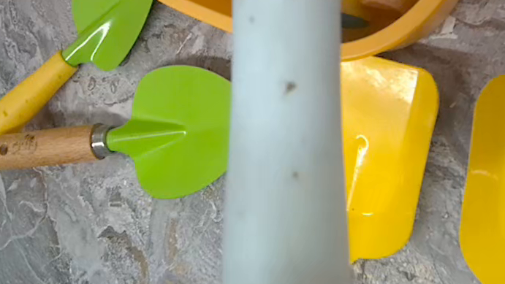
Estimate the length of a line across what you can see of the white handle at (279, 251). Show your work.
Actual size ≈ 1.8 cm
Edges: (223, 251), (348, 251)
Apparent size = 348 − 223 = 125 px
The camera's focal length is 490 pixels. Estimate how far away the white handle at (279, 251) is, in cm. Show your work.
Depth = focal length × actual size / apparent size = 490 × 1.8 / 125 = 7.1 cm
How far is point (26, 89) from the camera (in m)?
0.330
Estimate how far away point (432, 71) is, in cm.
22.7
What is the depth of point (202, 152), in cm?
27.6
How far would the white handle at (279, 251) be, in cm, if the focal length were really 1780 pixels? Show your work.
Depth = focal length × actual size / apparent size = 1780 × 1.8 / 125 = 25.6 cm
